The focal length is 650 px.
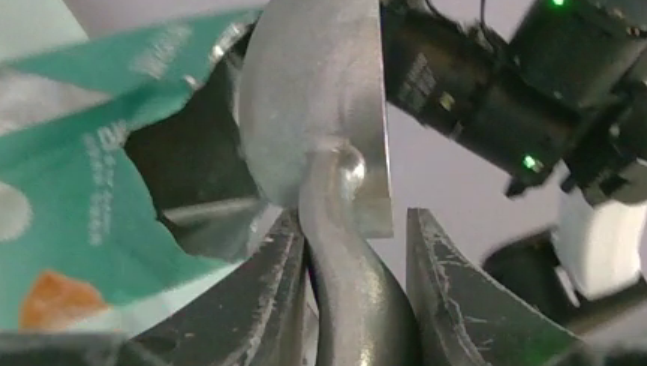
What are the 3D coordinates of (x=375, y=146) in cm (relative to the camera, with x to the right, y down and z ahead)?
(1.2, -0.9, 15.2)

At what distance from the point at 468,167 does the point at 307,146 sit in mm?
751

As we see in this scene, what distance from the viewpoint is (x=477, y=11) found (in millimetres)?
824

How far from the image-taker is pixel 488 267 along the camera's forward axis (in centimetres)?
60.7

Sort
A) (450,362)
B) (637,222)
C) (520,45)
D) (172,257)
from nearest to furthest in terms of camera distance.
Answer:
(450,362), (520,45), (172,257), (637,222)

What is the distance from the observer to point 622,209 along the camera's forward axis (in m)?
0.446

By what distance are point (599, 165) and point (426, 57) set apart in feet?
0.397

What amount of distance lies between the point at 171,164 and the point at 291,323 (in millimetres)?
315

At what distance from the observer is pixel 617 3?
0.279 metres

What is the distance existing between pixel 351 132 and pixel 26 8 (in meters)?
0.817

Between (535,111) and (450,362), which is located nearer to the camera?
(450,362)

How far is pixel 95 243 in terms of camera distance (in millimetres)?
422

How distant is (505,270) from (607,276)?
97mm

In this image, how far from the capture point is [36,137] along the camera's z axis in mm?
398

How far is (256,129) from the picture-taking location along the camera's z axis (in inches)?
6.36

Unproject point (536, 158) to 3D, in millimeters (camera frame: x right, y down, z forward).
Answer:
(114, -13, 338)

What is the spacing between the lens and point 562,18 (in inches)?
11.30

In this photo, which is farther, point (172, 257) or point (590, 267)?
point (590, 267)

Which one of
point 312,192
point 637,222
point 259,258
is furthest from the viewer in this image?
point 637,222

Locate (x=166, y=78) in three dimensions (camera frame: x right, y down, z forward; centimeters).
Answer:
(-9.1, -6.2, 38.3)

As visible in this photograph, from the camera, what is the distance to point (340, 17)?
0.509ft

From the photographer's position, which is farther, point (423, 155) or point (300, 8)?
point (423, 155)

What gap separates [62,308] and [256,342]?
0.405 metres
